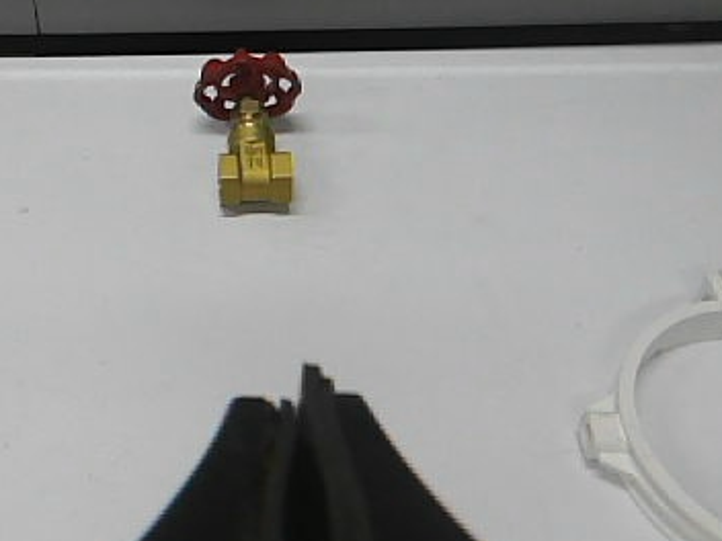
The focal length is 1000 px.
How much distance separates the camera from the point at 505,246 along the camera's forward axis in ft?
1.540

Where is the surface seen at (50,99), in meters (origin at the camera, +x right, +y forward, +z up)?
(-0.161, 0.510, 0.089)

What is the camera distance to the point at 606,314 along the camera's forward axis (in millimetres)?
448

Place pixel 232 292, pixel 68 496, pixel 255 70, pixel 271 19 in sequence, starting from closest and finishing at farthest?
1. pixel 68 496
2. pixel 232 292
3. pixel 255 70
4. pixel 271 19

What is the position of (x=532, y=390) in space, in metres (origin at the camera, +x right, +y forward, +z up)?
(0.069, 0.417, -0.049)

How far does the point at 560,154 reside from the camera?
51.3cm

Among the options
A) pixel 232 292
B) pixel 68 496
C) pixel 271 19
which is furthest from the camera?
pixel 271 19

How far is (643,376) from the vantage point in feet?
1.402

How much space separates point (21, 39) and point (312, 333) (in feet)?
0.820

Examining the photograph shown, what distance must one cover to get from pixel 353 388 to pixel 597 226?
15.1 cm

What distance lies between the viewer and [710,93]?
55.4 cm

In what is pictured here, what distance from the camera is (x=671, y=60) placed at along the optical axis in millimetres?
573

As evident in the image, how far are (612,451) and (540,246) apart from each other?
0.114 metres

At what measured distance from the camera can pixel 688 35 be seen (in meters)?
0.590

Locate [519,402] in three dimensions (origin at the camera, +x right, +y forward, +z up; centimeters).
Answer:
(6.4, 41.3, -5.3)

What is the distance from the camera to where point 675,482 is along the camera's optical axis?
0.376 metres

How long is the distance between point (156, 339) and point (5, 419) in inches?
2.67

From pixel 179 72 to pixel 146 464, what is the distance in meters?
0.240

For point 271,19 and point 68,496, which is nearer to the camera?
point 68,496

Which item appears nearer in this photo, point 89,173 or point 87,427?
point 87,427

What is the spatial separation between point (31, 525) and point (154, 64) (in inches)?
10.71

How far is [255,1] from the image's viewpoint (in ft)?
1.761
